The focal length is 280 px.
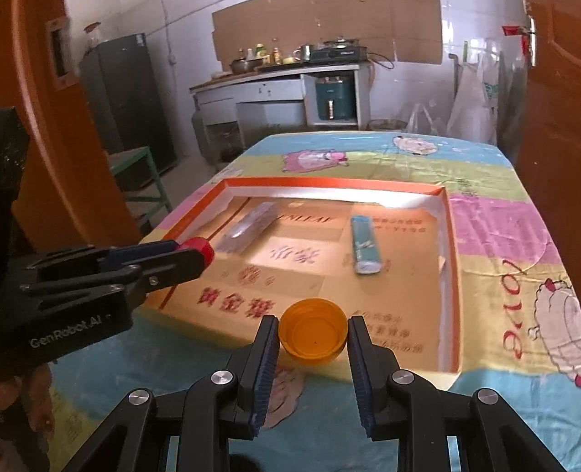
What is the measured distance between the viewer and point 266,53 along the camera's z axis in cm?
189.1

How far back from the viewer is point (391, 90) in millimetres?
1730

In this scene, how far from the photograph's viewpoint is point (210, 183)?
48.2 centimetres

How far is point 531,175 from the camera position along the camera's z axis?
25.76 inches

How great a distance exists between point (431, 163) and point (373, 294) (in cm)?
30.6

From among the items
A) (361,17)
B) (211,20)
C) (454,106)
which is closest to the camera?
(454,106)

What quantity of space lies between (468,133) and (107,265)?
1463 mm

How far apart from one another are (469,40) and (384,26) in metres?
0.603

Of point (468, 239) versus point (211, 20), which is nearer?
point (468, 239)

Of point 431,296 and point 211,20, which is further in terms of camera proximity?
point 211,20

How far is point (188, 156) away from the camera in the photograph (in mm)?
2804

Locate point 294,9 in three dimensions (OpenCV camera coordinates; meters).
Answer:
(-0.020, -1.707, 1.614)

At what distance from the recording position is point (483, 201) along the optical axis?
31.0 centimetres

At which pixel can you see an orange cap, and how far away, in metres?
(314, 333), 0.116 metres

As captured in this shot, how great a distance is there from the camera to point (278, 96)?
63.51 inches

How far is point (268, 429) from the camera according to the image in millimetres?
153

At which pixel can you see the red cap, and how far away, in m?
[199,249], 0.174 m

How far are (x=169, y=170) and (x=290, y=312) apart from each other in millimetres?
2900

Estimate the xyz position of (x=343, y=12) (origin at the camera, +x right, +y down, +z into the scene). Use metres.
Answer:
(0.331, -1.604, 1.513)
